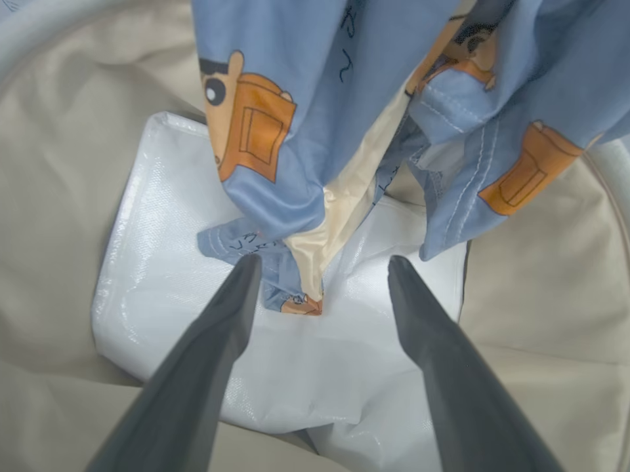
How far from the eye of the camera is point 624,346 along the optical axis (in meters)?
0.116

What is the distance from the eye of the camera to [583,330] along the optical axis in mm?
132

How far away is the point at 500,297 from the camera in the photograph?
0.173 m

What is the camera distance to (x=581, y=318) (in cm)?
13.4

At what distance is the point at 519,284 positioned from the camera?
0.542 ft

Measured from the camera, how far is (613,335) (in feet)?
0.395

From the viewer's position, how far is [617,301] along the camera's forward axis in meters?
0.124

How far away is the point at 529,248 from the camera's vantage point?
0.539ft

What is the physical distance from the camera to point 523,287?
163 millimetres
